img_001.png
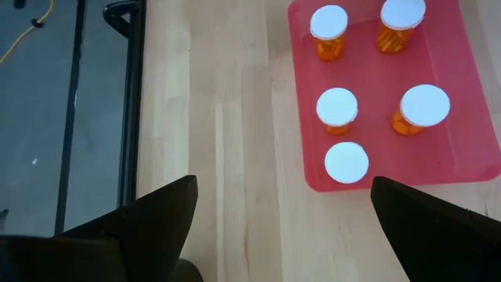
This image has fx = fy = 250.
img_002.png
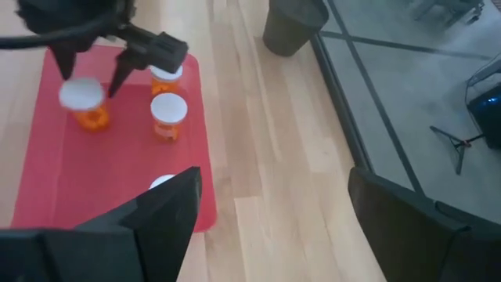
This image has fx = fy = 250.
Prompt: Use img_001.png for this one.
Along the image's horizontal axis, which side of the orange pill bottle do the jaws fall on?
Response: left

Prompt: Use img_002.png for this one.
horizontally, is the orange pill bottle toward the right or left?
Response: left

